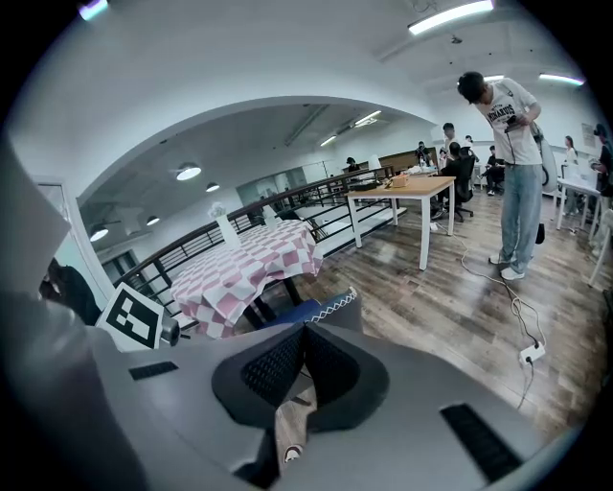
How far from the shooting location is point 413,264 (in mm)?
1297

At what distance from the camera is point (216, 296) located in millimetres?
501

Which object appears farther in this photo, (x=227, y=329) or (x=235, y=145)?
(x=235, y=145)

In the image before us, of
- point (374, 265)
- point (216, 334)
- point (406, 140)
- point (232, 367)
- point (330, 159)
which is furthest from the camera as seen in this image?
point (330, 159)

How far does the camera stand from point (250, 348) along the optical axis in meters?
0.069

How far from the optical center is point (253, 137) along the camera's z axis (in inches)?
154.02

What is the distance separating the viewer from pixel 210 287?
1.687 ft

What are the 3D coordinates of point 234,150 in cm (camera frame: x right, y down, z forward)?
(-256.0, -347.0, 418.3)

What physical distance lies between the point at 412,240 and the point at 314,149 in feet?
19.723

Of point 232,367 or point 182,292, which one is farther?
point 182,292

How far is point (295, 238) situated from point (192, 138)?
4.327 m

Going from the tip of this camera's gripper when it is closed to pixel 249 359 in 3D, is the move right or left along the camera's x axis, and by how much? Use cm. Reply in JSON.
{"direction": "left", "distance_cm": 2.2}

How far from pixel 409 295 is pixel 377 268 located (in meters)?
0.484

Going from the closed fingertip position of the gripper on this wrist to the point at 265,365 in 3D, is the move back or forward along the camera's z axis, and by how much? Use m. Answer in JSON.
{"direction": "back", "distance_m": 0.040}

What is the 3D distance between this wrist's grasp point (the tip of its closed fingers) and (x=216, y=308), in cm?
55.2

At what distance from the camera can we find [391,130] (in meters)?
3.958

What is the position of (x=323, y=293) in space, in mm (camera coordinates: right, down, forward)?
(156, 437, 1359)

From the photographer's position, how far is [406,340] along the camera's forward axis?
0.712m

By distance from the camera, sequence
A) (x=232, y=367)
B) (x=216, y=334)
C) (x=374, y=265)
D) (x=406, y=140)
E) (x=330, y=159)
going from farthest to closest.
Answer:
1. (x=330, y=159)
2. (x=406, y=140)
3. (x=374, y=265)
4. (x=216, y=334)
5. (x=232, y=367)

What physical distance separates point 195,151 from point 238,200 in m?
2.403

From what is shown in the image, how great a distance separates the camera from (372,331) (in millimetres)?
868

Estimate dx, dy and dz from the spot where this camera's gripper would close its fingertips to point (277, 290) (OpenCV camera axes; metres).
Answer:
(-0.337, 0.423, 1.508)

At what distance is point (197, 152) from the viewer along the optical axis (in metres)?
3.229

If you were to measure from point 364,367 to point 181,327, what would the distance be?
223.1 cm

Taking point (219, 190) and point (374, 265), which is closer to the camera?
point (374, 265)

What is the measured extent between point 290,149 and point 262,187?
206.5 cm

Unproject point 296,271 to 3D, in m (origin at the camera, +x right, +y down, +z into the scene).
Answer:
(-0.051, 0.111, 0.686)
